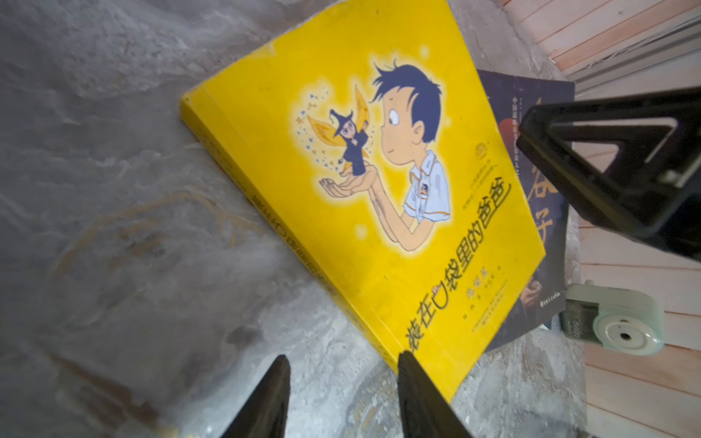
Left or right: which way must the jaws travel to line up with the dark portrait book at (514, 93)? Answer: The dark portrait book at (514, 93)? right.
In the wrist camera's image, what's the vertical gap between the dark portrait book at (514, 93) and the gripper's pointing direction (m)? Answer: Moving 0.087 meters up aligns it.
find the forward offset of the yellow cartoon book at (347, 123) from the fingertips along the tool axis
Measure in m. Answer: Looks like 0.058 meters.
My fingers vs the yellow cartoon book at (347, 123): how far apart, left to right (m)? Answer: For the yellow cartoon book at (347, 123): 0.001 meters to the right.
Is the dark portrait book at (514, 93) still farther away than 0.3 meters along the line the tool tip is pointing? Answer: No
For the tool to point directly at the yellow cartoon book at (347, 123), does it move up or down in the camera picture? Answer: Move up in the image.
